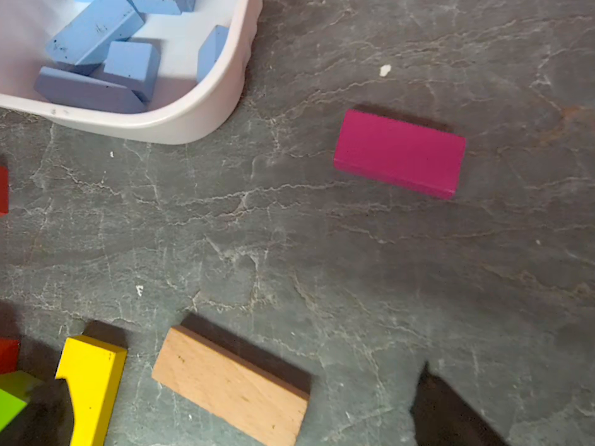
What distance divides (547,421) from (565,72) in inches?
6.29

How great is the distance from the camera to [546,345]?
22.1cm

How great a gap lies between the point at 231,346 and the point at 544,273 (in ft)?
0.51

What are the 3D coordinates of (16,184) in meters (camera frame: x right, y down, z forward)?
(-0.182, -0.022, 0.250)

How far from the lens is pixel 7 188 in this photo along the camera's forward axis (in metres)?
0.25

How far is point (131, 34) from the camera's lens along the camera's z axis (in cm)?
25.5

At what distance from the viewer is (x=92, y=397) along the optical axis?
213 mm

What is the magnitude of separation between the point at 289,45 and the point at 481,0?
0.11 metres

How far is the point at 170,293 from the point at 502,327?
16.6 cm

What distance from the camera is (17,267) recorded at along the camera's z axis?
0.793 feet

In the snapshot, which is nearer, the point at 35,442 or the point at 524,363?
the point at 35,442

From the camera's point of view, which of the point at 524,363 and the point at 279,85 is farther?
the point at 279,85

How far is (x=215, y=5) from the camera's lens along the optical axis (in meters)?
0.26

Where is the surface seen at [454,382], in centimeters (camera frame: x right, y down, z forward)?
(7.1, 6.7, 22.1)

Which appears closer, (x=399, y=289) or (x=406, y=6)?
(x=399, y=289)

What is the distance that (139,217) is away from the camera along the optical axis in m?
0.24

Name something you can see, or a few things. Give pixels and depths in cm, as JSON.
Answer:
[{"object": "plain wooden block", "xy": [232, 387], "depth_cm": 21.1}, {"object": "white tub", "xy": [98, 122], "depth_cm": 18.2}]

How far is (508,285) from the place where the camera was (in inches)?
8.90
